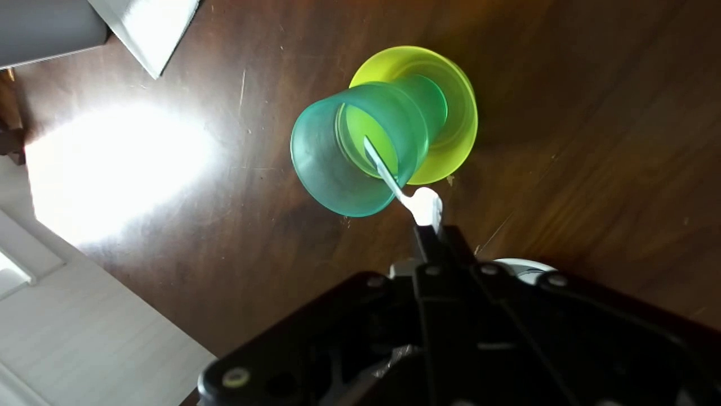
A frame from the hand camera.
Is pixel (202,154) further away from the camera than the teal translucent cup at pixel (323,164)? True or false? True
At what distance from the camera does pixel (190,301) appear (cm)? 78.5
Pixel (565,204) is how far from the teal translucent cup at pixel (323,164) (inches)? 8.9
